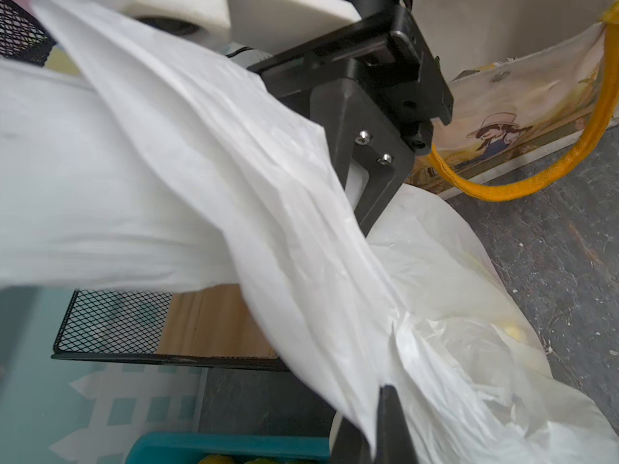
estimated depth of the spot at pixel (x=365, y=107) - 13.9 cm
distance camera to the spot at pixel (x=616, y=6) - 16.5 cm
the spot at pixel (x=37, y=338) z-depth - 44.4 cm
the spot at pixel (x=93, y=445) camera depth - 46.6 cm
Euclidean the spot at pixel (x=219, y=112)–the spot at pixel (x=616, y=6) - 25.7 cm
